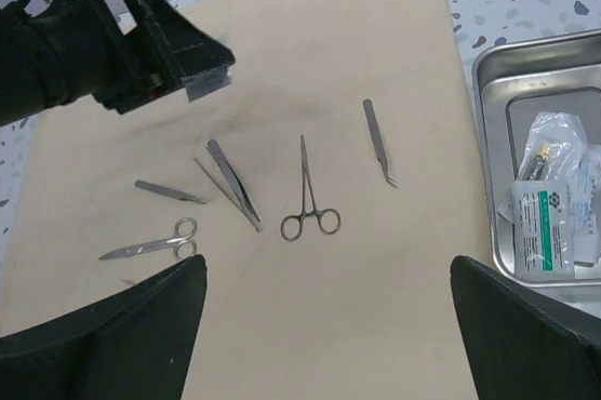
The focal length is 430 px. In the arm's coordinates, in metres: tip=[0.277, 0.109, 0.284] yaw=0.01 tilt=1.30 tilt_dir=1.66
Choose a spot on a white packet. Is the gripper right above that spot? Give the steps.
White packet: pixel (543, 224)
Where the gripper would land: (418, 347)
Gap right in the picture: about 0.119 m
Gap up in the picture: about 0.099 m
Picture right, in the arm's axes = (cos(yaw), sin(yaw)) = (cos(0.01), sin(0.01)) = (1.000, 0.010)
Picture up, in the arm's axes = (-sin(yaw), cos(yaw)) = (-0.010, 1.000)
Move = gap right * picture right + gap up * picture up = 0.119 * (1.000, 0.010) + 0.099 * (-0.010, 1.000) = (0.118, 0.100) m
New position = tip + move = (0.277, 0.109) + (0.118, 0.100) = (0.395, 0.209) m
Distance to move = sqrt(0.118^2 + 0.100^2) = 0.155 m
Lined up (within 0.02 m)? 0.155 >= 0.02, so no
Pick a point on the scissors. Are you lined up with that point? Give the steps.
Scissors: pixel (319, 214)
Where the gripper would land: (418, 347)
Gap right in the picture: about -0.093 m
Gap up in the picture: about 0.138 m
Picture right, in the arm's axes = (cos(yaw), sin(yaw)) = (cos(0.01), sin(0.01)) = (1.000, 0.010)
Picture up, in the arm's axes = (-sin(yaw), cos(yaw)) = (-0.010, 1.000)
Move = gap right * picture right + gap up * picture up = -0.093 * (1.000, 0.010) + 0.138 * (-0.010, 1.000) = (-0.094, 0.137) m
New position = tip + move = (0.277, 0.109) + (-0.094, 0.137) = (0.183, 0.246) m
Distance to move = sqrt((-0.094)^2 + 0.137^2) = 0.166 m
Lined up (within 0.02 m)? 0.166 >= 0.02, so no
